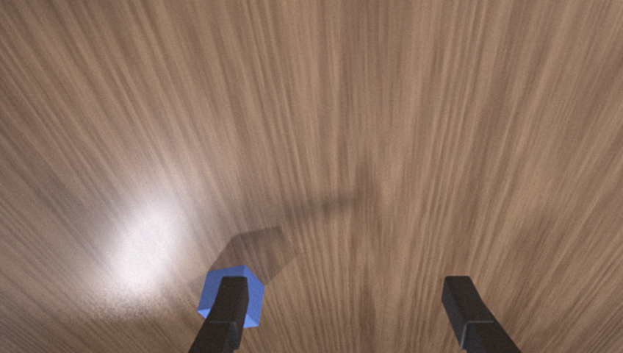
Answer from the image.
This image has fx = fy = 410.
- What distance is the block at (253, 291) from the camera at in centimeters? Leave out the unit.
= 26.9
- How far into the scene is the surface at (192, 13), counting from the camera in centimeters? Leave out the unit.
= 15.0
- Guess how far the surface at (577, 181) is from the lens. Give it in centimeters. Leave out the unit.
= 19.8
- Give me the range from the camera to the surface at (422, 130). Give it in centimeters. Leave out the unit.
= 18.2
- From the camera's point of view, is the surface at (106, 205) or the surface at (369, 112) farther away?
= surface at (106, 205)
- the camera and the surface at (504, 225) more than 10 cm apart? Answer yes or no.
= Yes
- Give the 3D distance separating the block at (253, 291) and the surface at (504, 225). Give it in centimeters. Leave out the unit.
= 15.7
